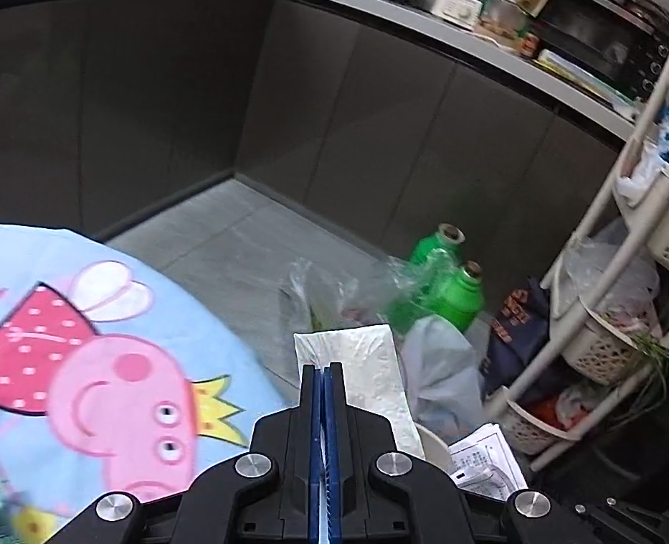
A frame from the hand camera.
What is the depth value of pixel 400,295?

98.6 cm

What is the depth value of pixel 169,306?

35.8 cm

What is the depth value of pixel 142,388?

29.3 cm

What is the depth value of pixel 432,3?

132.5 cm

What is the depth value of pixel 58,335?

29.7 cm

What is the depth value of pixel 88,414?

26.2 cm

